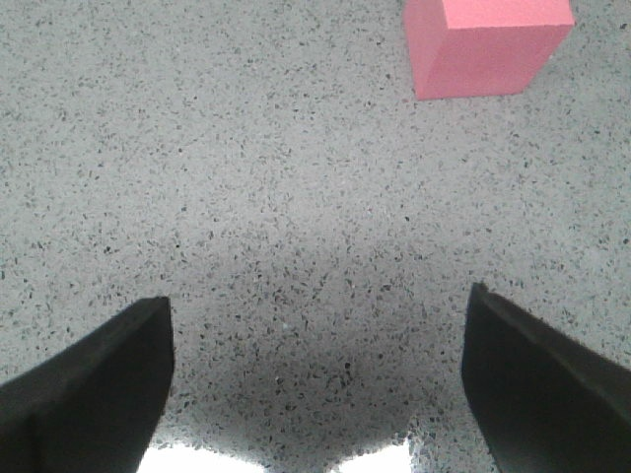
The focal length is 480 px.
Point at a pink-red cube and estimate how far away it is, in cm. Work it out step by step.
Position in the image: (471, 46)
Edge pixels: (409, 49), (553, 49)
Apparent size = 553 - 409 = 144 px
Physical size ≈ 7.2 cm
Distance = focal length * physical size / apparent size = 480 * 7.2 / 144 = 24.0 cm
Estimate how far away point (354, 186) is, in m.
0.250
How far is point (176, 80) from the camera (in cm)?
26.7
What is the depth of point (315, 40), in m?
0.278
